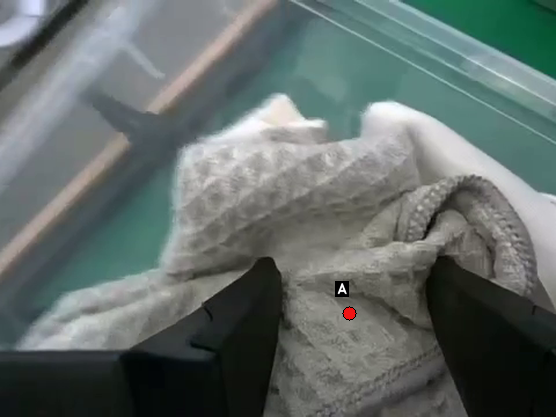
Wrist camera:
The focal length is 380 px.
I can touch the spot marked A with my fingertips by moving 0.2 centimeters to the left, 0.3 centimeters down and 1.4 centimeters back.
